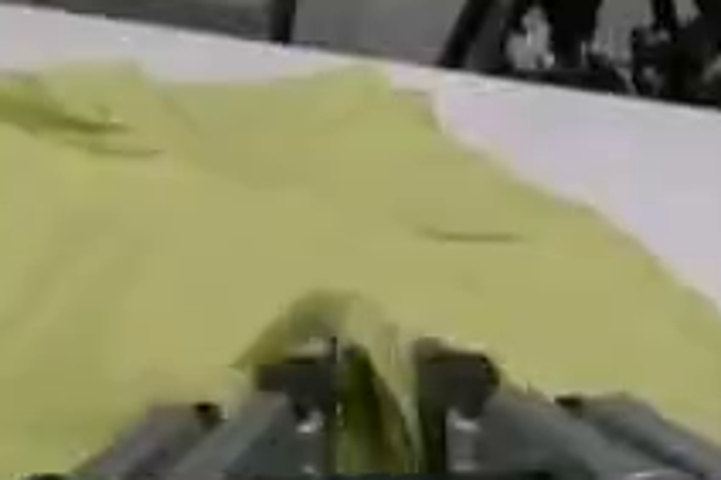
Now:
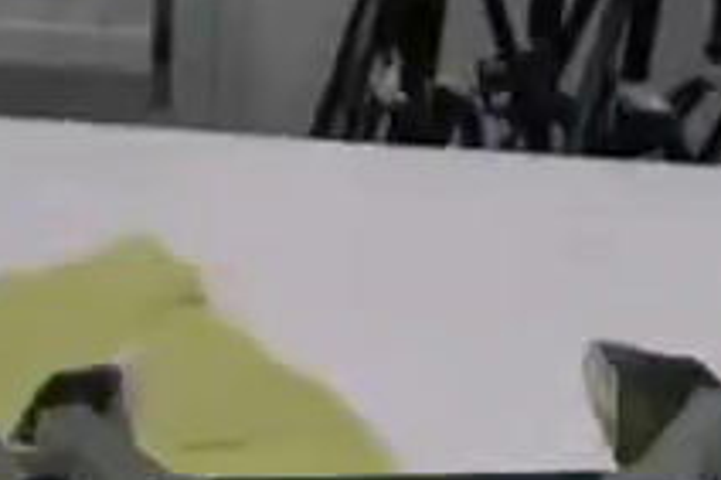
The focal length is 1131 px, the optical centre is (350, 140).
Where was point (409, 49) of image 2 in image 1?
[562, 7]
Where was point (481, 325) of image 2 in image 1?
out of view
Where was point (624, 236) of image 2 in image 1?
out of view
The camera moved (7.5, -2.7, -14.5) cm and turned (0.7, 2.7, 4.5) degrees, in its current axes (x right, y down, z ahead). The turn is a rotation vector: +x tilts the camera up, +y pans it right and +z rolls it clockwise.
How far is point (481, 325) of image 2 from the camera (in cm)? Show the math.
In image 1: out of view, so can't triangulate
Depth ≈ 49.2 cm
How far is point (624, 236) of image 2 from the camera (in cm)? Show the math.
In image 1: out of view, so can't triangulate
Depth ≈ 59.2 cm
